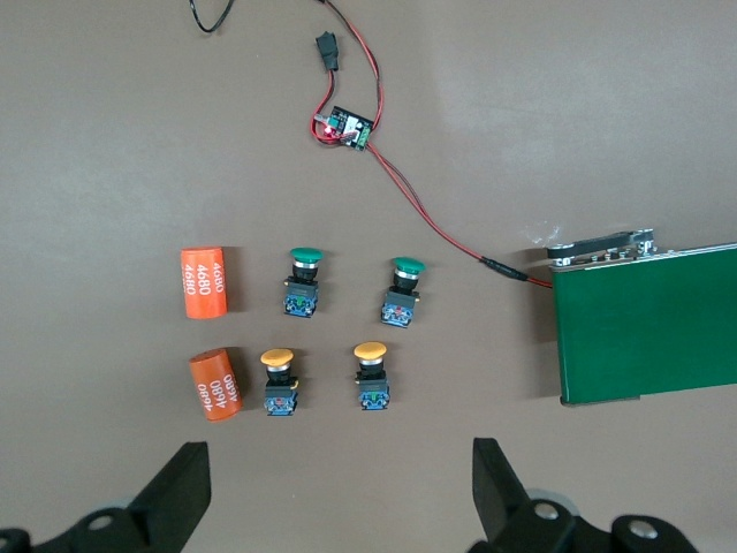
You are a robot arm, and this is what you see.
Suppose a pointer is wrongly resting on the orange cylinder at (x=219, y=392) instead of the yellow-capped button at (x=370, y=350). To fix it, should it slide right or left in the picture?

right

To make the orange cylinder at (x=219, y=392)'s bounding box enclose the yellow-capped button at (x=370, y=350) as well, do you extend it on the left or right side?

right

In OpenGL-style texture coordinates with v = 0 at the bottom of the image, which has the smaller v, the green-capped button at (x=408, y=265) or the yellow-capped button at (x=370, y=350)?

the yellow-capped button

